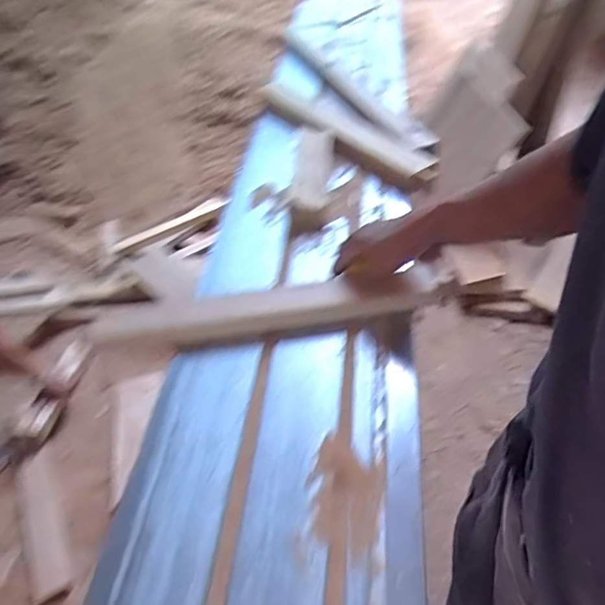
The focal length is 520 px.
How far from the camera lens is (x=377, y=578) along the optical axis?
18.24 inches

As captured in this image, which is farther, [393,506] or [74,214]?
[74,214]

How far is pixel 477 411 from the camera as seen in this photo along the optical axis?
5.071 feet

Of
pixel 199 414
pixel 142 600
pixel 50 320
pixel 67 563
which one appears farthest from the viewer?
pixel 50 320

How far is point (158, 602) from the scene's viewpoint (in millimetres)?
467

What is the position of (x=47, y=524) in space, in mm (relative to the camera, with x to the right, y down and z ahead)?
(-680, 592, 1385)

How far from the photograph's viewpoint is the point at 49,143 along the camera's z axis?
6.440 feet

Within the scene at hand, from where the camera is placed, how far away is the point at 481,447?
142.8 centimetres

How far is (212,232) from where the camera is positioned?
6.538 ft

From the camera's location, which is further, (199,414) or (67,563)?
(67,563)

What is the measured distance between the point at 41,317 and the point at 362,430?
4.830ft

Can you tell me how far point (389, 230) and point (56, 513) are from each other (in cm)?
127.5

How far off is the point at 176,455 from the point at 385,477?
0.739 feet

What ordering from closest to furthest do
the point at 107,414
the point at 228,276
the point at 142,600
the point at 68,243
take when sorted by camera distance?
the point at 142,600 → the point at 228,276 → the point at 107,414 → the point at 68,243

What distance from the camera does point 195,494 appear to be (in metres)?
0.535

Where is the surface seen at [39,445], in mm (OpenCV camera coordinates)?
(-736, 401, 1452)

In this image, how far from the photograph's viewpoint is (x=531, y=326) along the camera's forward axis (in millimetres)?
1668

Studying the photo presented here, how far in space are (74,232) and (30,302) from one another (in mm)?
483

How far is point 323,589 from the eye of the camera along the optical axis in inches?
18.41

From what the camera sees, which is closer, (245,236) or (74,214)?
(245,236)

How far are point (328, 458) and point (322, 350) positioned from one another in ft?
0.499

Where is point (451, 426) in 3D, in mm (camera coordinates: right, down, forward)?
(433, 361, 1513)

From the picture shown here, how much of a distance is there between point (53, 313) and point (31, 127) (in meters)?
0.743
